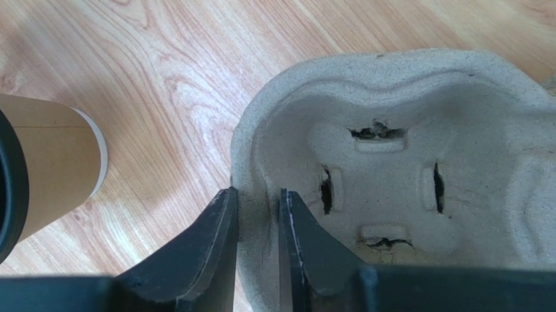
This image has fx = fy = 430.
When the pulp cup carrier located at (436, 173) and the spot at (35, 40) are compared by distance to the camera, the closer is the pulp cup carrier located at (436, 173).
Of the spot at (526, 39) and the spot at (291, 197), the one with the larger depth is the spot at (526, 39).
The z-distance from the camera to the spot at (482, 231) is 16 centimetres.
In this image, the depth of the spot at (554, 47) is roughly 21 centimetres.
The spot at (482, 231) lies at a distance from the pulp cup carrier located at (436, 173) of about 3 centimetres.
